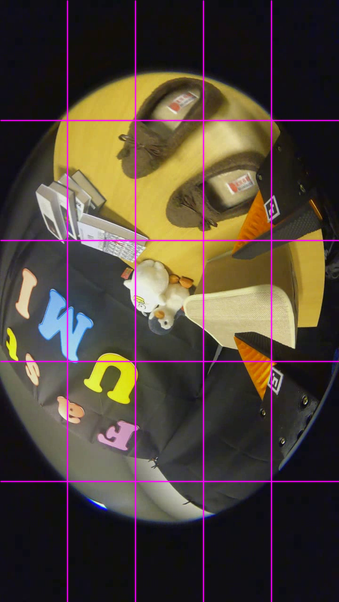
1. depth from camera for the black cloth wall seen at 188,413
88.3cm
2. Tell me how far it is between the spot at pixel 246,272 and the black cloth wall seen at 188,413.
109.6cm
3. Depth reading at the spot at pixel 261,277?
20.1cm
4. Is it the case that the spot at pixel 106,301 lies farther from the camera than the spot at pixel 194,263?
Yes
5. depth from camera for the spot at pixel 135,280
52.9cm
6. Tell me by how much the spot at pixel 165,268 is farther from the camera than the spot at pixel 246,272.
31.8cm
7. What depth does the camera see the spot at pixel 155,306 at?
55.3cm
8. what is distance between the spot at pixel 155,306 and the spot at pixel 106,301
39.7cm
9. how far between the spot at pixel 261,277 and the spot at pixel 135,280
45.4cm
